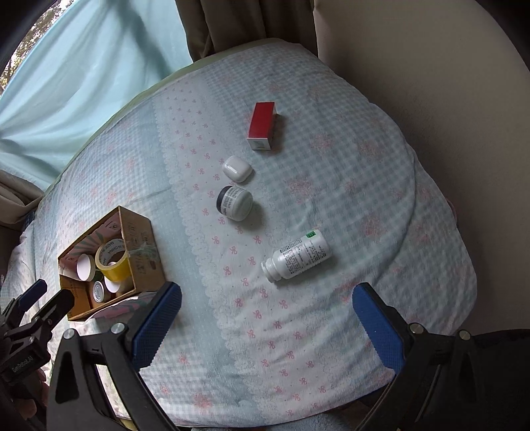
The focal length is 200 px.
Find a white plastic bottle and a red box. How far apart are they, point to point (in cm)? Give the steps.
White plastic bottle: at (310, 250), depth ≈ 29.5 cm
Red box: at (262, 123), depth ≈ 36.9 cm
Gap across the image ≈ 25.2 cm
Depth gap = 36.9 - 29.5 = 7.4 cm
Straight-line distance = sqrt(gap across the image^2 + depth gap^2) = sqrt(25.2^2 + 7.4^2) = 26.3 cm
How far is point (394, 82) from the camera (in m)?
0.395
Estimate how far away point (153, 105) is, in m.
0.496
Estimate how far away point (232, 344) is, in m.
0.316
